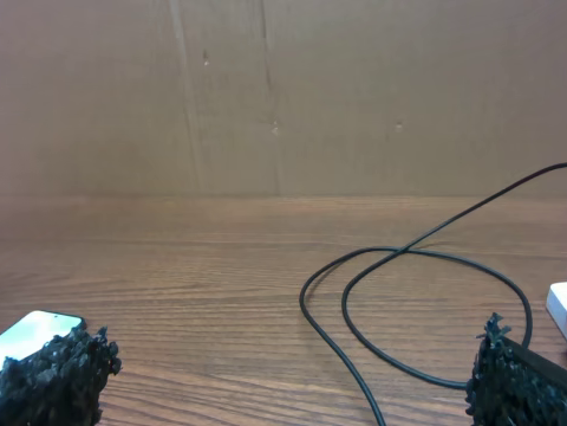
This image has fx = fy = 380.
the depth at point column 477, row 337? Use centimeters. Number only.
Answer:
33.3
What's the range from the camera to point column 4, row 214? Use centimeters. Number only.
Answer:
70.5
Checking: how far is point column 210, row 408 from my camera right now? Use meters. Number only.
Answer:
0.296
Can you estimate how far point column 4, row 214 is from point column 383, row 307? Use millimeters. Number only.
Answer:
694
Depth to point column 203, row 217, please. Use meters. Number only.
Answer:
0.614
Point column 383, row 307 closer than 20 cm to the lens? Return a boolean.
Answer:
False
